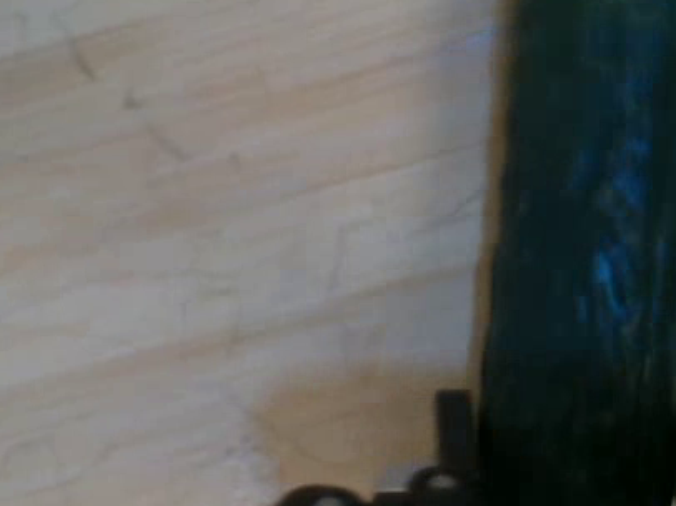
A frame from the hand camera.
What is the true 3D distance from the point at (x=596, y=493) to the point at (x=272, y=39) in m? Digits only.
0.12
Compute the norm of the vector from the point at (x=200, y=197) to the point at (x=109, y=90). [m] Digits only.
0.03
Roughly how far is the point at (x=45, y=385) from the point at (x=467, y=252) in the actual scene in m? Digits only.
0.10
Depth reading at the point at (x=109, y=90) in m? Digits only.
0.23
